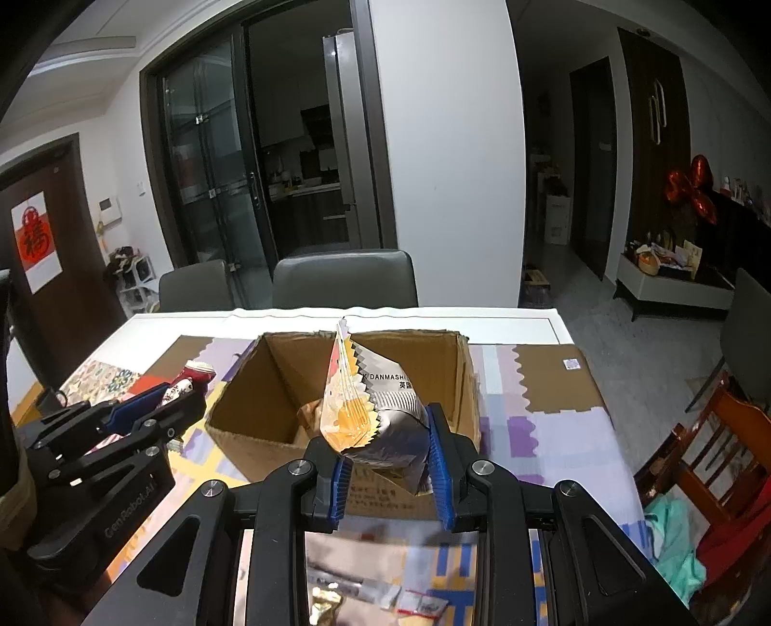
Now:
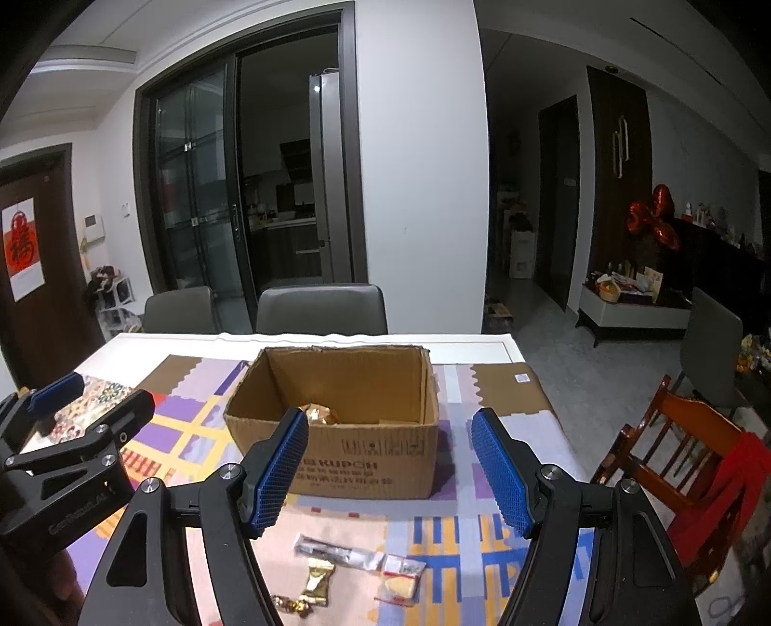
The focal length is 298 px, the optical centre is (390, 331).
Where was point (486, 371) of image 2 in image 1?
[531, 354]
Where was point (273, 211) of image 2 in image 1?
[298, 178]
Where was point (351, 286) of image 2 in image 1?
[377, 252]
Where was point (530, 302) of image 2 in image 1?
[566, 269]
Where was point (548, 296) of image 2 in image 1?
[584, 263]
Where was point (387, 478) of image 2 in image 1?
[408, 504]
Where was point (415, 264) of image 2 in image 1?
[448, 227]
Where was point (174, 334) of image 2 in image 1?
[188, 312]
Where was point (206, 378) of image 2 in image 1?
[214, 361]
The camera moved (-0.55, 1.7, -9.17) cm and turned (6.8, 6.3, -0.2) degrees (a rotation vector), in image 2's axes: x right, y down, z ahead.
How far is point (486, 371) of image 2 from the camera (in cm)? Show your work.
Same point in image 1: (531, 354)
Lens distortion: too large to triangulate
Depth by eye ≈ 58.5 cm
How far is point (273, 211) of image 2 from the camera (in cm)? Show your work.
Same point in image 1: (298, 178)
Lens distortion: too large to triangulate
Depth by eye ≈ 350.4 cm
